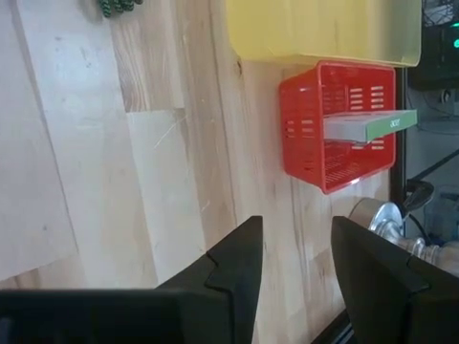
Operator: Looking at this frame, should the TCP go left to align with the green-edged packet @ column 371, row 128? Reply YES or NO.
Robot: NO
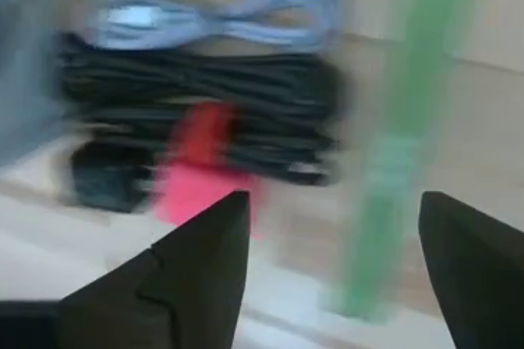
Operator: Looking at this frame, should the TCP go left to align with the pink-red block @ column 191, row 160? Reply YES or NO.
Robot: YES
